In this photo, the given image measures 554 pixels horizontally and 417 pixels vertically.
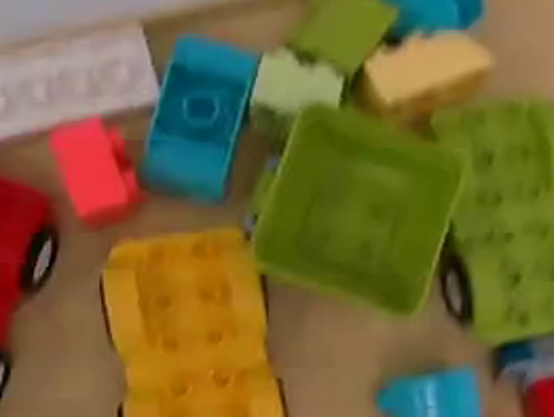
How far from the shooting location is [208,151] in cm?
32.1

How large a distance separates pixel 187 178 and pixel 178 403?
85 mm

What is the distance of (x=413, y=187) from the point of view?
31.1cm

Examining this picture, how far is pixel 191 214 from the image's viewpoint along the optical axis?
33.7 centimetres

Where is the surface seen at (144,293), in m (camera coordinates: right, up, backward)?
(-0.048, -0.031, -0.306)

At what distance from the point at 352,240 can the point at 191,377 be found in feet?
0.255

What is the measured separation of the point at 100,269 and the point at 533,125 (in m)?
0.182

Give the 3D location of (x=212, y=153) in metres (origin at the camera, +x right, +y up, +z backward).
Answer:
(-0.024, 0.020, -0.321)

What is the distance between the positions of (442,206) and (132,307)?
0.118 metres

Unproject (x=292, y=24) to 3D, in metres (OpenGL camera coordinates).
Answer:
(0.007, 0.076, -0.356)

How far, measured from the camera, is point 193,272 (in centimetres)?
30.9

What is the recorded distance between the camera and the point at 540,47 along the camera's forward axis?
361 mm

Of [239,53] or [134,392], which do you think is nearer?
[134,392]

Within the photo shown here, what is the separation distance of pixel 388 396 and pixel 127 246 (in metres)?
0.113

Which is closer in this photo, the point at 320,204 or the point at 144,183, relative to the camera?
the point at 320,204

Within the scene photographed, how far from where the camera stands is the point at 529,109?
1.091 feet

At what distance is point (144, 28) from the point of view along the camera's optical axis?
34.9cm

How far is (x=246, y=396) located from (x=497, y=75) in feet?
0.574

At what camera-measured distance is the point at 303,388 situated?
324 millimetres

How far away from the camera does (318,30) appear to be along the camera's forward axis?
0.330m

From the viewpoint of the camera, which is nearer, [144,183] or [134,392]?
[134,392]
